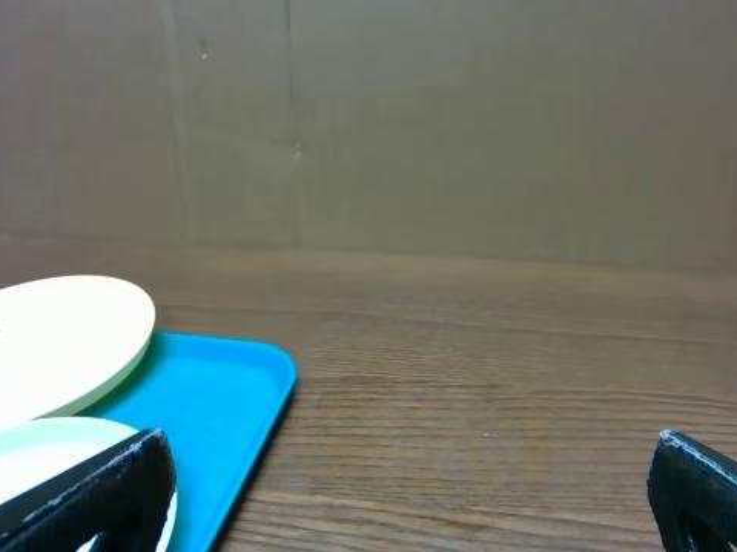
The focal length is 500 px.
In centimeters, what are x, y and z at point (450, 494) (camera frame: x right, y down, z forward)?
(5.0, 13.2, 29.7)

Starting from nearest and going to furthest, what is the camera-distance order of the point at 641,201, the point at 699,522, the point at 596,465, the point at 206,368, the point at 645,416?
the point at 699,522 → the point at 596,465 → the point at 645,416 → the point at 206,368 → the point at 641,201

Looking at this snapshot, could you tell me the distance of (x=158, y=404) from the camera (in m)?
0.374

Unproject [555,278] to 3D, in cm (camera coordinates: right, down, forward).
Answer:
(21.5, 0.3, 55.8)

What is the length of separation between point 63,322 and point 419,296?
0.327 meters

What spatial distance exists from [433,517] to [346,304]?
261mm

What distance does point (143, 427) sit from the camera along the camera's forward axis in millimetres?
353

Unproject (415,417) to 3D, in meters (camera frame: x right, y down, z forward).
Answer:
(0.034, 0.102, 0.358)

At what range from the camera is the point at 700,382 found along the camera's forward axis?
0.384 meters

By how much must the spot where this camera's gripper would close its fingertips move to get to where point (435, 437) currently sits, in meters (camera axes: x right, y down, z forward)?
(0.039, 0.076, 0.244)

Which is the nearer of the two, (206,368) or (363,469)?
(363,469)

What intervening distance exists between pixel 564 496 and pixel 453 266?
1.092ft

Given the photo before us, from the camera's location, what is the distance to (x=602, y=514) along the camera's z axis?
279 mm

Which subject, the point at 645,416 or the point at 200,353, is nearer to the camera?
the point at 645,416

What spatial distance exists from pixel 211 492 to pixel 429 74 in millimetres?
451

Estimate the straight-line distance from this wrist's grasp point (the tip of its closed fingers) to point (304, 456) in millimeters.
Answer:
253

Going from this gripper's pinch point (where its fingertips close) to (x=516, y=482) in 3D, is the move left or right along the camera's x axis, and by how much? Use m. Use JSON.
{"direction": "right", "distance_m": 0.085}

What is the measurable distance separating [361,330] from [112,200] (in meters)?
0.403

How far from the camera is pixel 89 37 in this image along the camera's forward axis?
0.581 metres

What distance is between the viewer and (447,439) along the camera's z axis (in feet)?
1.111

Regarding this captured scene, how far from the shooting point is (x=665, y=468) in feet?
0.279

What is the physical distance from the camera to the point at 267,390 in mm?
387

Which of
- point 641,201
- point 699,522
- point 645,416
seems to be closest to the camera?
point 699,522

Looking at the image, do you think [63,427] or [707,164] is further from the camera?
[707,164]

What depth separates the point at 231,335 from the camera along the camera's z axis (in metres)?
0.462

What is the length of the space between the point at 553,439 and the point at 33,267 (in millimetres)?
585

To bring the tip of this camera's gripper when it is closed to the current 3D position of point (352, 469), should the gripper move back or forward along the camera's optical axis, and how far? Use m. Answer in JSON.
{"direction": "forward", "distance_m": 0.222}
